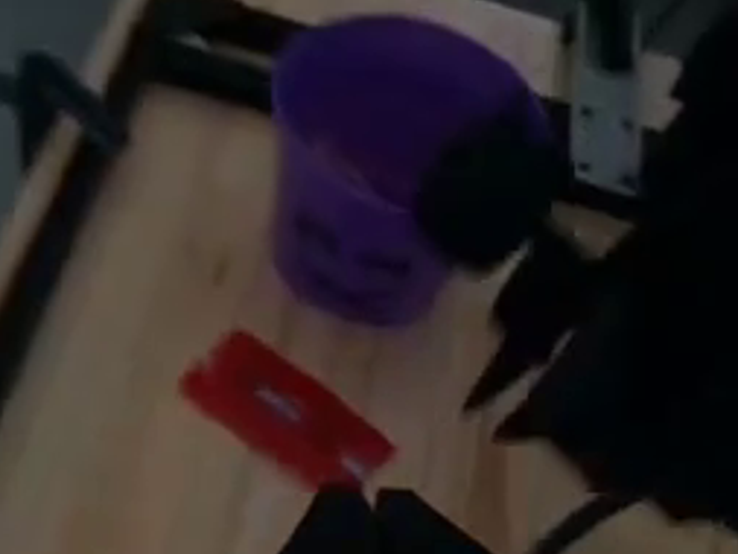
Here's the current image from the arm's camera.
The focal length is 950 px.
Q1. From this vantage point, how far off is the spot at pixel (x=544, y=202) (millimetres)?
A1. 360 mm from the camera.

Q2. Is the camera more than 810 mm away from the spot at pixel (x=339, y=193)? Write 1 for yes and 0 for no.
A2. 0

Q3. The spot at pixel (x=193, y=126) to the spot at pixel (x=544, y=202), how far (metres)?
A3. About 0.309 m.

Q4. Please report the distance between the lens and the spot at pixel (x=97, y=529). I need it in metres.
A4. Maybe 0.434 m.

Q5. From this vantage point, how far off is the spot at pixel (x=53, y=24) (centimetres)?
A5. 180.5 cm from the camera.

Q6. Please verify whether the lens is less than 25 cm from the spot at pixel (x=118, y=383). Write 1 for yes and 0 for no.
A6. 0

